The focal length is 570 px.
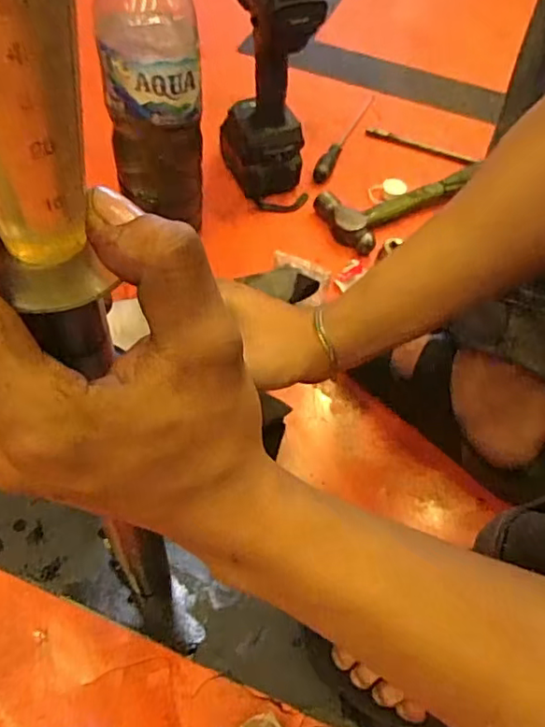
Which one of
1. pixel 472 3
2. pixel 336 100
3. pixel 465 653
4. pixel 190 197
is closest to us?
pixel 465 653

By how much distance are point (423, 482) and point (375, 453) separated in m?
0.051

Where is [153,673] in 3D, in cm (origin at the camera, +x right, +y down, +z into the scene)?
(-9.2, 23.7, 42.4)

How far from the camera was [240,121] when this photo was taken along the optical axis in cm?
71.4

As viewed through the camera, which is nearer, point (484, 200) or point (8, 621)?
point (484, 200)

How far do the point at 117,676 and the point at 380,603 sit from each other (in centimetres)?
32.2

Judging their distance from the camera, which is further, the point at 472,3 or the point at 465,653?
the point at 472,3

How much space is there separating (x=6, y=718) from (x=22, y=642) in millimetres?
51

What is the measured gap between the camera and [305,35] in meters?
0.596

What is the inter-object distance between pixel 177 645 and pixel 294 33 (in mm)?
583

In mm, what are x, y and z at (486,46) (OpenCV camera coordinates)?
(394, -587, 1100)

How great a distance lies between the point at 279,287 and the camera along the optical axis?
580mm

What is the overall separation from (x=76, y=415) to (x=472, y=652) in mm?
152

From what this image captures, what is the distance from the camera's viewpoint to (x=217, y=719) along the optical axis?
1.368ft

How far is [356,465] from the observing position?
54.9 cm

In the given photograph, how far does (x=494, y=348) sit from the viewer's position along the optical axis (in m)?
0.488

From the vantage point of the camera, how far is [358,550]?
19.4 cm

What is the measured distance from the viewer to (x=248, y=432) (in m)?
0.186

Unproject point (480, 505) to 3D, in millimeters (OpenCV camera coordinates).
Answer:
(192, 133, 533)

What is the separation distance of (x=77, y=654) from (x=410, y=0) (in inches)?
48.81

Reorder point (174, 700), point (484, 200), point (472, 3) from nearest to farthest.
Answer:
point (484, 200), point (174, 700), point (472, 3)

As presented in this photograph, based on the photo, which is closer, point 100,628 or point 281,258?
point 100,628

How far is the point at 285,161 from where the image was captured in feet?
2.366
